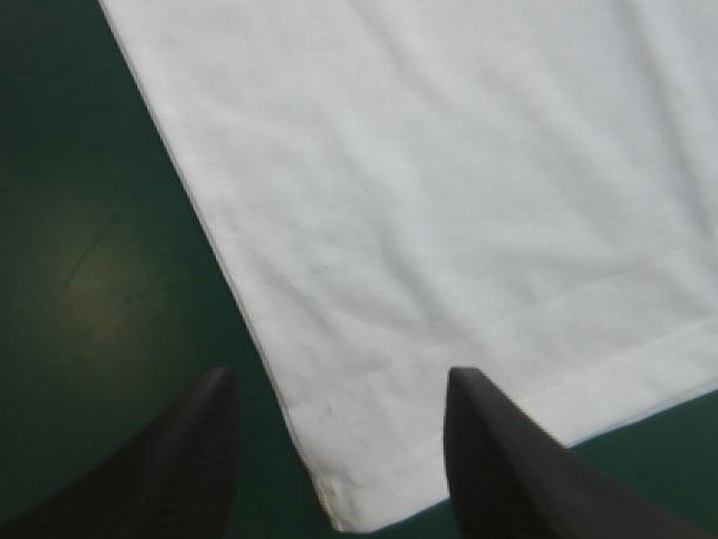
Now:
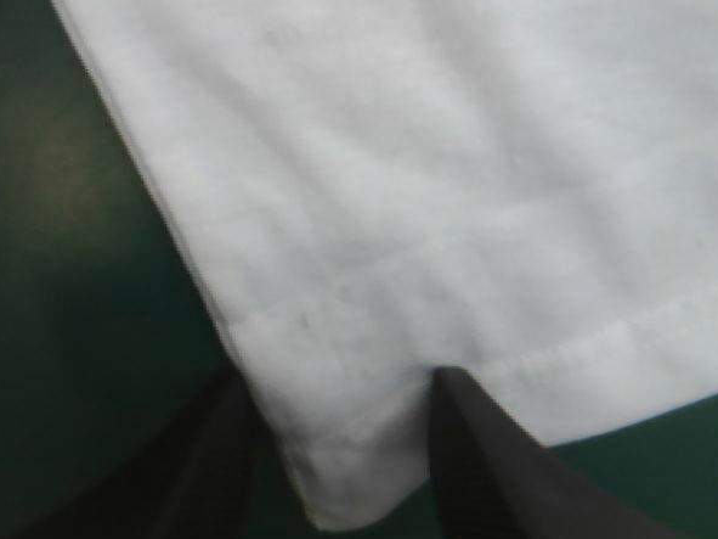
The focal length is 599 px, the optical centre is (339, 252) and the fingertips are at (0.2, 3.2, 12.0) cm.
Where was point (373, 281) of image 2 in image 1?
[366, 386]
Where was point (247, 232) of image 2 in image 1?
[300, 360]
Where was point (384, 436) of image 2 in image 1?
[373, 480]
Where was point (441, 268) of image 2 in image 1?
[401, 378]
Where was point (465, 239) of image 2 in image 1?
[413, 362]
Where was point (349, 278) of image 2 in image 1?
[353, 384]
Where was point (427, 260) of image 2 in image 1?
[393, 374]
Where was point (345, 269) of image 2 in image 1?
[351, 380]
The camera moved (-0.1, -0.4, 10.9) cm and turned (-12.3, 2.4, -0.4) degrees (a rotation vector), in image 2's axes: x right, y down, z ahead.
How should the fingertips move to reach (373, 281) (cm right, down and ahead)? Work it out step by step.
In image 1: (366, 386)
Lens distortion: small, but the point shifts too little to triangulate reliably
Depth by eye ~ 11.0 cm
Right of the camera = (x - centre x) * depth / focal length = (373 - 339) * 11.0 / 599 = 0.6 cm
Down from the camera = (y - centre y) * depth / focal length = (281 - 252) * 11.0 / 599 = 0.5 cm
From the fingertips = (right, down, depth) - fingertips = (0.6, 0.5, 11.0) - (0.2, 3.2, 12.0) = (0.4, -2.7, -1.0) cm
If I closed now, would that point be between the fingertips? no
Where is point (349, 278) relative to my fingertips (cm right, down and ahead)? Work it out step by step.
In image 1: (353, 384)
Lens distortion: too large to triangulate
Depth by eye ~ 11.0 cm
Right of the camera = (x - centre x) * depth / focal length = (349 - 339) * 11.0 / 599 = 0.2 cm
Down from the camera = (y - centre y) * depth / focal length = (278 - 252) * 11.0 / 599 = 0.5 cm
From the fingertips = (right, down, depth) - fingertips = (0.2, 0.5, 11.0) - (0.2, 3.2, 12.0) = (0.0, -2.7, -1.0) cm
If I closed now, would that point be between the fingertips? no
